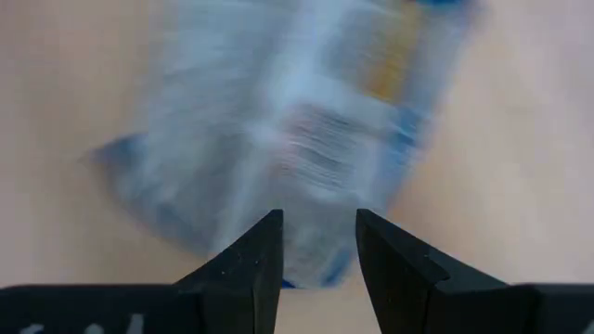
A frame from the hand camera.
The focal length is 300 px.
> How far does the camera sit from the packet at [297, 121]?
14.2 centimetres
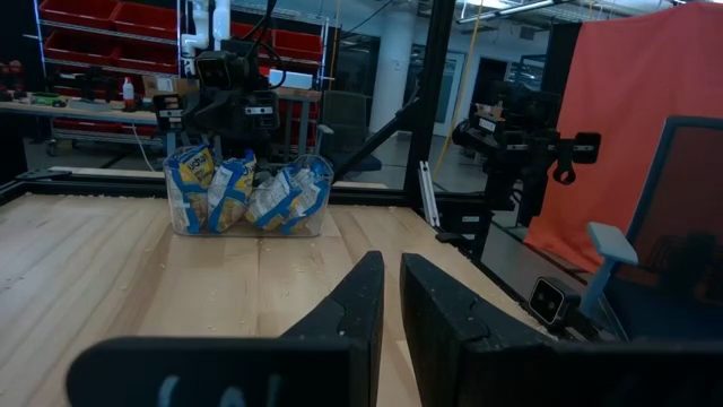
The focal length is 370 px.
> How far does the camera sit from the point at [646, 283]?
117.4 centimetres
